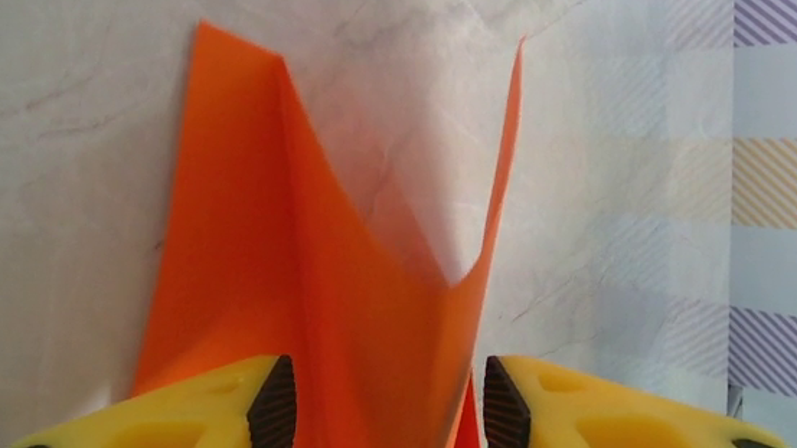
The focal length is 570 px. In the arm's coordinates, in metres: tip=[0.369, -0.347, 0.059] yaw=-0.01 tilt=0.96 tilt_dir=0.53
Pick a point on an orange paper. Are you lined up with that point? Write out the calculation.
Orange paper: pixel (274, 268)
Spot straight below the gripper: (249, 340)
Gap right in the image ≈ 0.006 m
Gap up in the image ≈ 0.014 m
Image right, in the arm's axes = (cos(yaw), sin(yaw)) = (cos(-0.01), sin(-0.01)) = (1.000, -0.010)
Image up, in the arm's axes = (-sin(yaw), cos(yaw)) = (0.010, 1.000)
Move = gap right * image right + gap up * image up = 0.006 * (1.000, -0.010) + 0.014 * (0.010, 1.000) = (0.006, 0.014) m
Goal = tip + move = (0.369, -0.347) + (0.006, 0.014) = (0.375, -0.333) m
Length of the move = sqrt(0.006^2 + 0.014^2) = 0.015 m
Lined up (within 0.02 m)? 0.015 < 0.02, so yes
